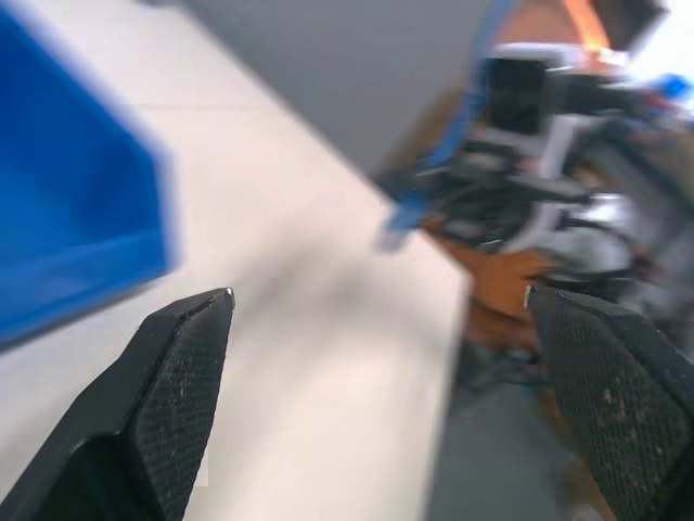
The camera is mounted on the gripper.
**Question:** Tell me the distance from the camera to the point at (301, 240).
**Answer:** 38.2 centimeters

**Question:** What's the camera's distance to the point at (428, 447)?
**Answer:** 30.4 centimeters

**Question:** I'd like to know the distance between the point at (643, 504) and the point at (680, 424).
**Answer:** 1.6 centimeters

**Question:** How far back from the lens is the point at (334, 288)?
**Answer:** 36.3 centimeters

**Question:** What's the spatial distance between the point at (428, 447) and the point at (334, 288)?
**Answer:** 14.3 centimeters

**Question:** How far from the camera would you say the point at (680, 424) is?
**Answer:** 5.8 centimeters

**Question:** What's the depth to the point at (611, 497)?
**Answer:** 7.0 centimeters

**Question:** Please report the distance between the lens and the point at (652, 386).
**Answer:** 6.3 centimeters

